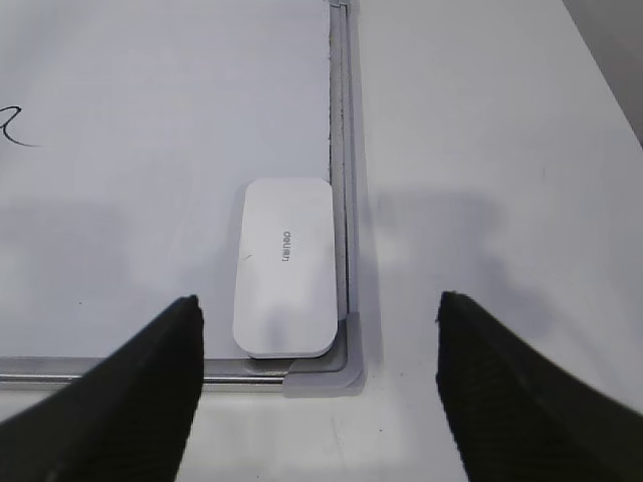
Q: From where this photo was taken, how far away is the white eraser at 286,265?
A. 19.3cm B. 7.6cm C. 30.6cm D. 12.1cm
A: C. 30.6cm
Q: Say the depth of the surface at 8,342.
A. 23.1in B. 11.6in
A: B. 11.6in
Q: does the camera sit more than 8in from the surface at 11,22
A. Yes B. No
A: A. Yes
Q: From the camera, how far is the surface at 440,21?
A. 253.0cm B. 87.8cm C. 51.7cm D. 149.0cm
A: C. 51.7cm
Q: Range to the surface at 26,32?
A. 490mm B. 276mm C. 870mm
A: A. 490mm
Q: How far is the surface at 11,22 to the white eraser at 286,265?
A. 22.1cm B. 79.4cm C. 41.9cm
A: C. 41.9cm
